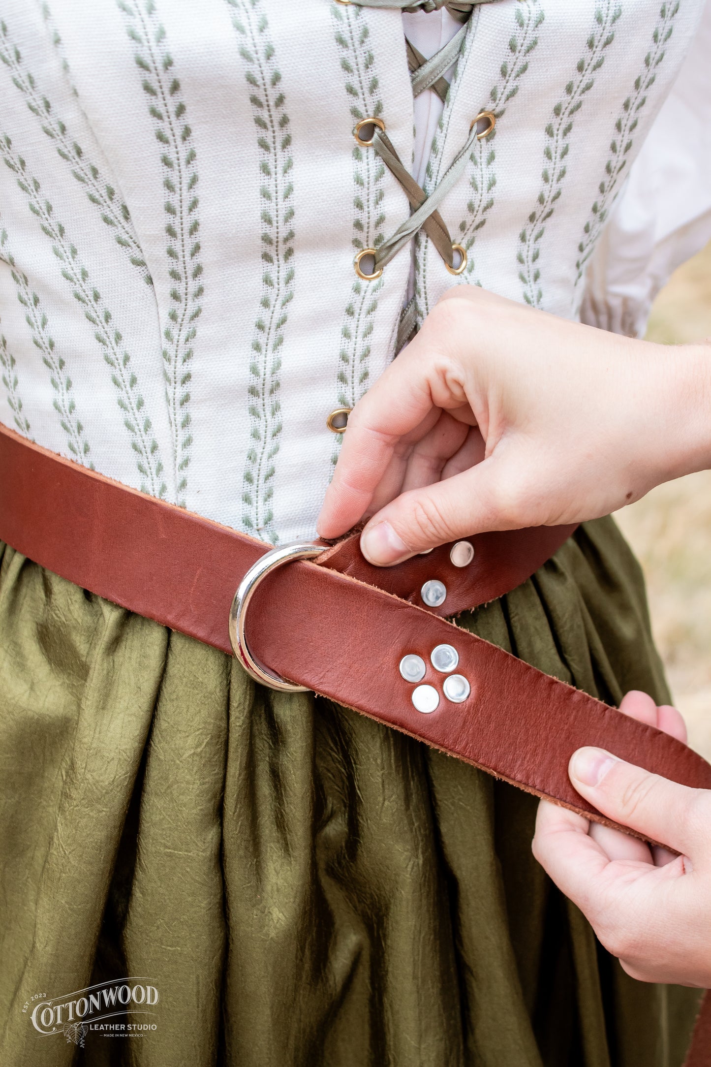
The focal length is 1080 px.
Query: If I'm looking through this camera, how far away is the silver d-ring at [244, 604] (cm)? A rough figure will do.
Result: ~36cm
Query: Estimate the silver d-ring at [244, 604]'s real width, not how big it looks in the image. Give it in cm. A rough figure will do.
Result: ~4cm
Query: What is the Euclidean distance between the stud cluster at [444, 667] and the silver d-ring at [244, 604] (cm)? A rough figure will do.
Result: ~8cm
